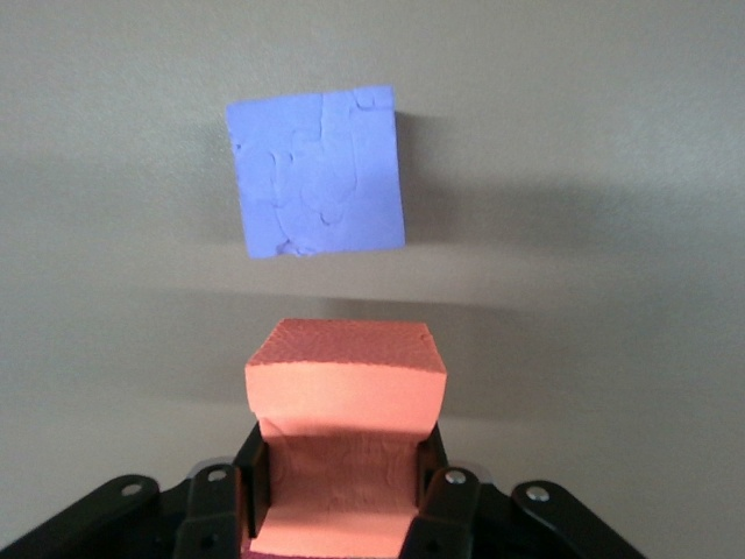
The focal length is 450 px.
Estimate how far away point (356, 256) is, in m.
0.23
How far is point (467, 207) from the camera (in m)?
0.22
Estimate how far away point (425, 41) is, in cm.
20.7
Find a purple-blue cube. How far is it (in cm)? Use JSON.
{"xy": [317, 157], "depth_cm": 16.6}
